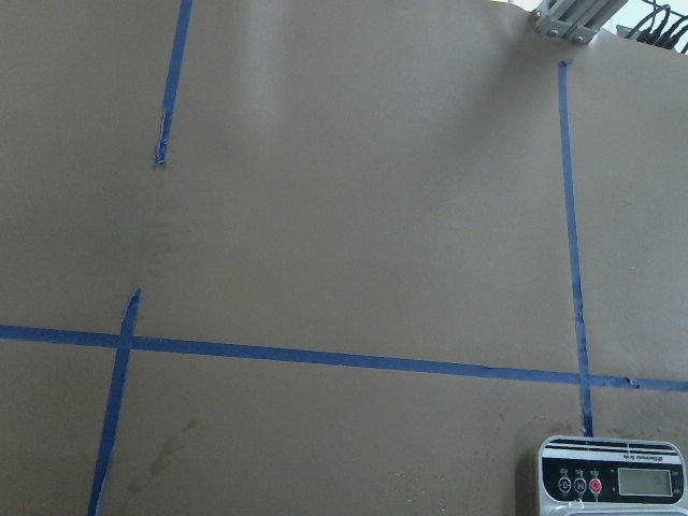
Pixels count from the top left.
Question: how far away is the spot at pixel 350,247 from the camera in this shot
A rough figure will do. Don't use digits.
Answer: Seventeen inches.

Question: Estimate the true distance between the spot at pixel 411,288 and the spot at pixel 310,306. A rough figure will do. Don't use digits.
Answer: Four inches.

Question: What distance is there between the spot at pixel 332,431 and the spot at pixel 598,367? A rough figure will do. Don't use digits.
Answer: Ten inches.

